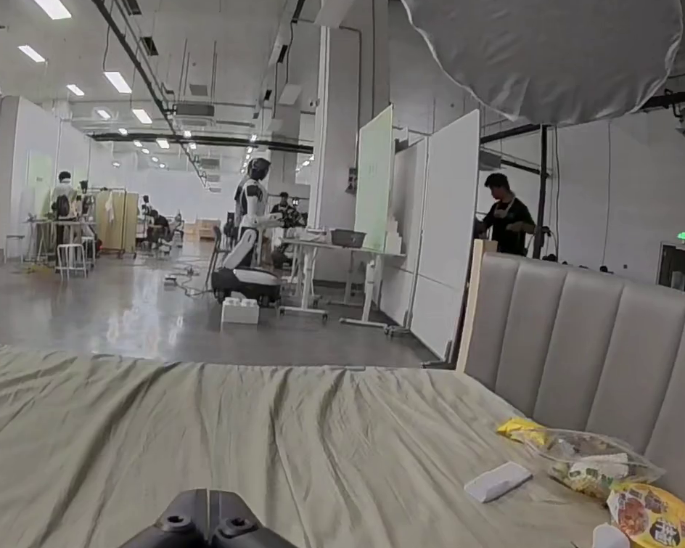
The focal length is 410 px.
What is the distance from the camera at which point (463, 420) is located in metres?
0.849

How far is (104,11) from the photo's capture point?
13.036ft

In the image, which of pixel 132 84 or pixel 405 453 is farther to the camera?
pixel 132 84

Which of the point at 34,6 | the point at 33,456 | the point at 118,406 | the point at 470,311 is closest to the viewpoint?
the point at 33,456

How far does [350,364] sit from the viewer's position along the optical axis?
278.7 cm

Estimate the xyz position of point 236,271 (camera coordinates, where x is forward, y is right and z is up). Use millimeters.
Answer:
(4037, -1048, 28)

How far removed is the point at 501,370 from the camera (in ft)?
3.317

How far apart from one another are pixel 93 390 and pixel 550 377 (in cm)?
96.6

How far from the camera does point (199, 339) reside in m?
2.877

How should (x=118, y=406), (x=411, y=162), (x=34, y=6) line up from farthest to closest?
(x=34, y=6) > (x=411, y=162) > (x=118, y=406)

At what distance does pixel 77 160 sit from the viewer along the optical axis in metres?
6.108

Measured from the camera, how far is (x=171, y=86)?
695.2 centimetres

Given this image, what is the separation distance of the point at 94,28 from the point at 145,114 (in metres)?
1.848

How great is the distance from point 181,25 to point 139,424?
7.576 metres

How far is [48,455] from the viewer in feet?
1.429

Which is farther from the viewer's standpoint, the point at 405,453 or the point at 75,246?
the point at 75,246

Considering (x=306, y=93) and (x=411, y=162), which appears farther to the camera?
(x=306, y=93)

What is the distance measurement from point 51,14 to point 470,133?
467.6cm

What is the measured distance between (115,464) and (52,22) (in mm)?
7578

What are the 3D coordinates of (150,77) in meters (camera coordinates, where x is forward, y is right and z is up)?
(6.525, -3.252, 3.758)

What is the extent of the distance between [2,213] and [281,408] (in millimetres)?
6943

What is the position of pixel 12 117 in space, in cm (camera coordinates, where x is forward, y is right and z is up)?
(501.6, -519.3, 287.6)

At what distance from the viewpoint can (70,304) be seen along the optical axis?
3315 mm
